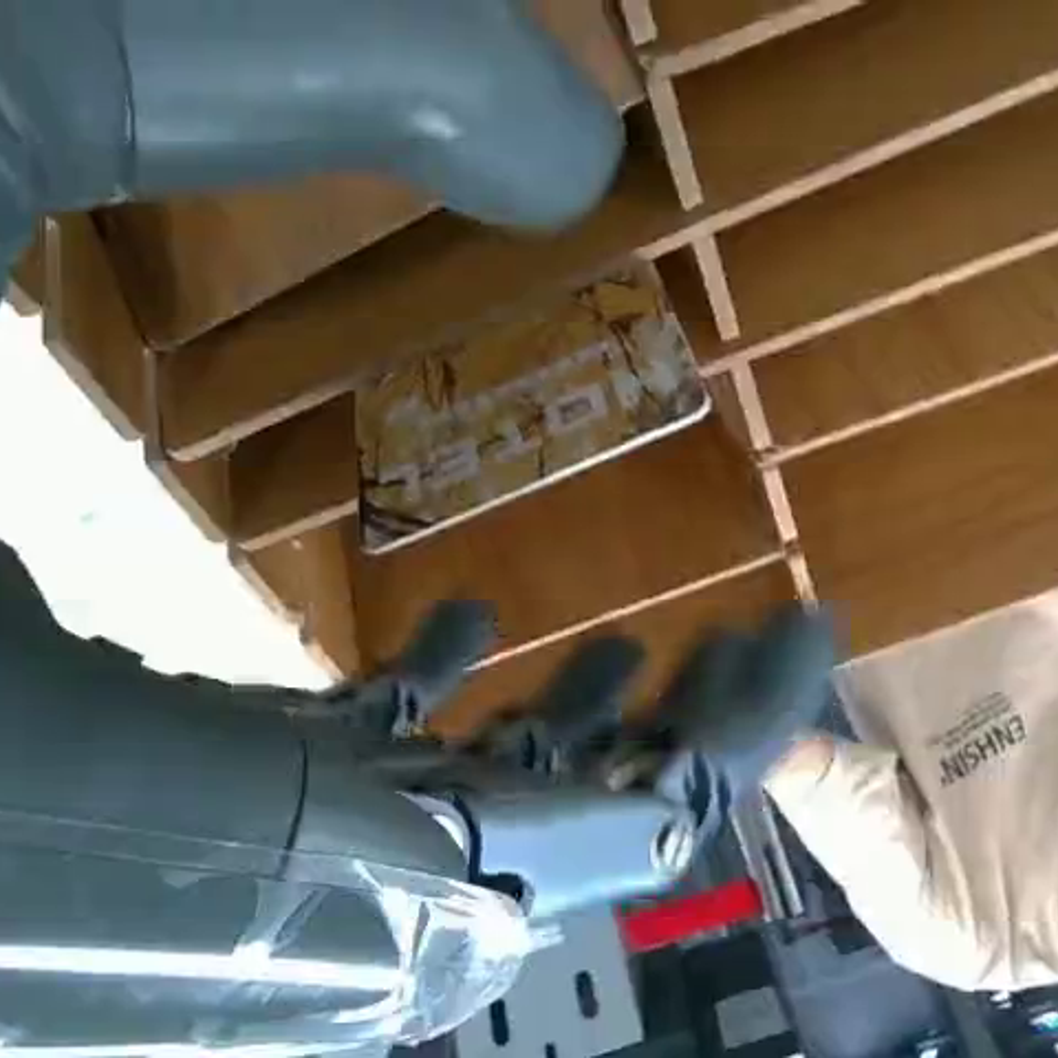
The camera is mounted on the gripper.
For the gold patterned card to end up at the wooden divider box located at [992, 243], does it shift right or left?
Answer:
Right.
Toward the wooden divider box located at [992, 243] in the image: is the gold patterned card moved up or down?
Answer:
Up.
